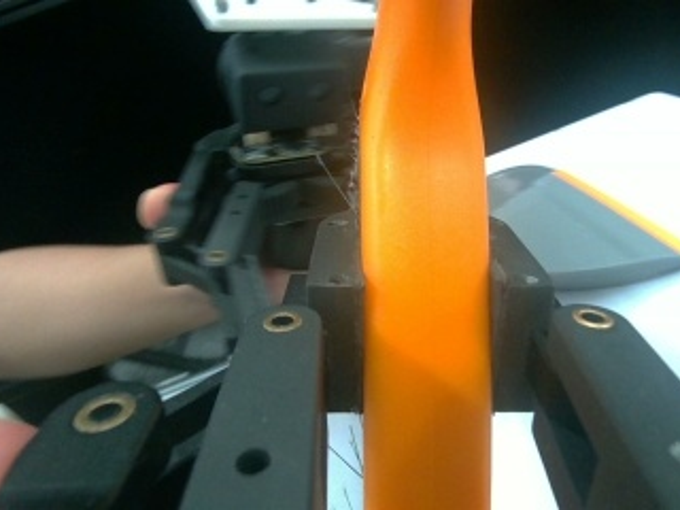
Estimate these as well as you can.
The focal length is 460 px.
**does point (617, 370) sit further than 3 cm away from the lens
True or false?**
True

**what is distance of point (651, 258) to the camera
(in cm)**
28.1

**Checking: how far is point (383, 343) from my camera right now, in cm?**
7.8

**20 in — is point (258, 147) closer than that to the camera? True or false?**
True

